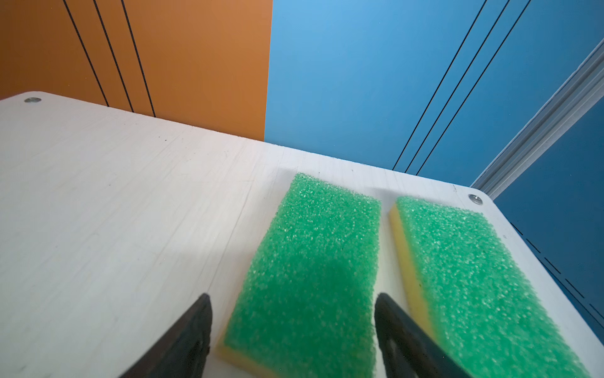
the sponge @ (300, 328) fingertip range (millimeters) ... 9
